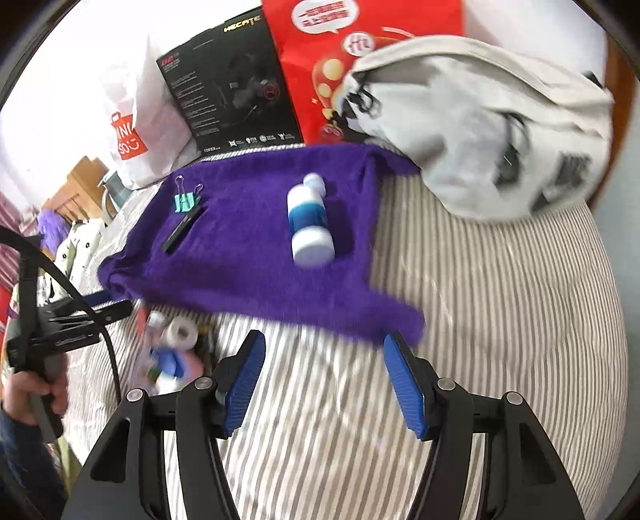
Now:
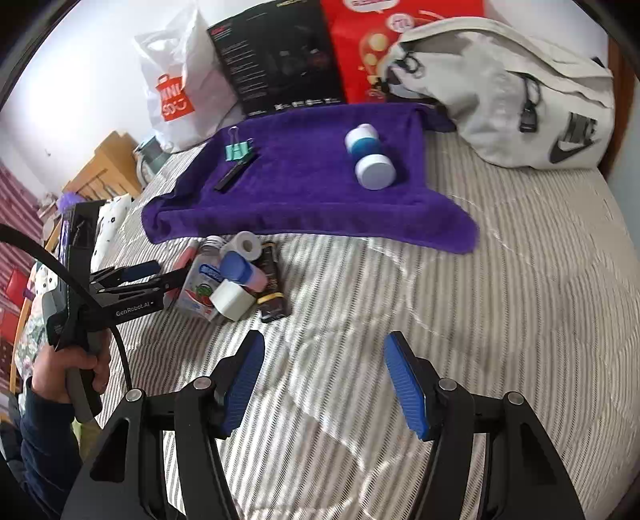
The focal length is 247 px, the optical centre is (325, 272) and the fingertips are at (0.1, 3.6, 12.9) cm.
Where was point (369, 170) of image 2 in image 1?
[303, 252]
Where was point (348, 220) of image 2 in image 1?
[281, 307]
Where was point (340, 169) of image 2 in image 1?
[280, 235]
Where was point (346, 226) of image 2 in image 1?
[280, 313]
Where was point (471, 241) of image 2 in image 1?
[415, 336]
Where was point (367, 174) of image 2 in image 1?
[301, 256]
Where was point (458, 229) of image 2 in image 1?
[398, 325]
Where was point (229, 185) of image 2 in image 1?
[174, 245]
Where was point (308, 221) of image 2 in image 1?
[243, 304]
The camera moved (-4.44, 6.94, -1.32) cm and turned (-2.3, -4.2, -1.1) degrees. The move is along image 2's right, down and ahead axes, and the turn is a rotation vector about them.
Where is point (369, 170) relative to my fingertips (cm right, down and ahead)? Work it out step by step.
In image 1: (303, 252)
Lens distortion: too large to triangulate
Depth by eye ≈ 21.6 cm
Right of the camera ≈ 4.2 cm
Down from the camera ≈ -9.6 cm
Offset = (right, down, depth) − fingertips = (4.2, -9.6, 21.6) − (0.1, 3.6, 12.9) = (4.1, -13.2, 8.7) cm
Between the fingers? no
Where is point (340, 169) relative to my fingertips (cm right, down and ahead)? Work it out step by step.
In image 1: (280, 235)
Lens distortion: too large to triangulate
Depth by eye ≈ 26.6 cm
Right of the camera ≈ 1.7 cm
Down from the camera ≈ -11.9 cm
Offset = (right, down, depth) − fingertips = (1.7, -11.9, 26.6) − (0.1, 3.6, 12.9) = (1.6, -15.5, 13.7) cm
Between the fingers? no
